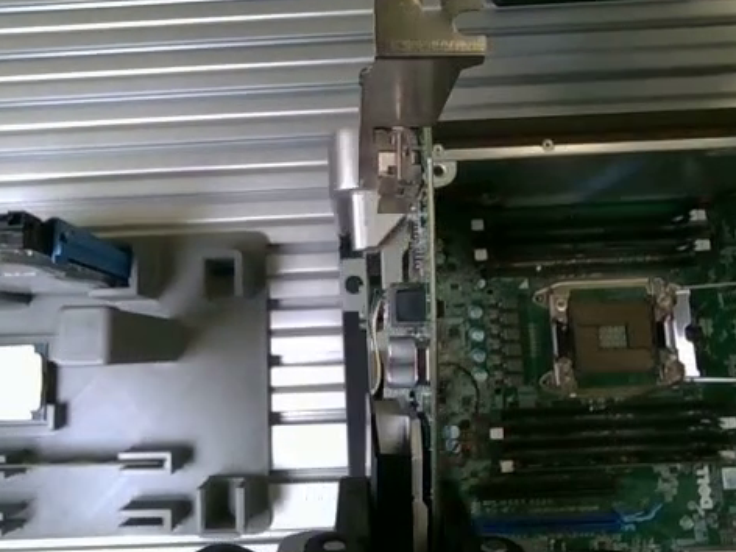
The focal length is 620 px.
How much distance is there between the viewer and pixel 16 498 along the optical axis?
0.414 m

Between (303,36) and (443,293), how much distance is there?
22.6 cm

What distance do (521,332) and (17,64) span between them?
1.412 ft

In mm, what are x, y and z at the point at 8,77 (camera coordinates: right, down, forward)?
(-280, -155, 460)

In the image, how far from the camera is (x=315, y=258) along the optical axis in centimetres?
44.5

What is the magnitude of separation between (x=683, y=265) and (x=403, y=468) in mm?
364

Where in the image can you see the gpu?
[404, 306]

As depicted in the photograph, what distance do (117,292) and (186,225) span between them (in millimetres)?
76

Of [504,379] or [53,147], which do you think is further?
[53,147]

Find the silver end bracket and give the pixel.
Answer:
(424, 25)

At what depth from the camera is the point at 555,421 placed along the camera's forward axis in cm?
41.0

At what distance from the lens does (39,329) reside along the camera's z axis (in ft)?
1.406

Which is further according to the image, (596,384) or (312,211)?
(312,211)

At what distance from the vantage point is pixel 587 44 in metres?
0.466

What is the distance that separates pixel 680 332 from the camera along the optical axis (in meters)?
0.410

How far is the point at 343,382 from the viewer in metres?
0.434

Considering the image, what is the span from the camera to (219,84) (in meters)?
0.461

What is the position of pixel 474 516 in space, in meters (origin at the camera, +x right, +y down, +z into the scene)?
(0.069, 0.157, 0.405)
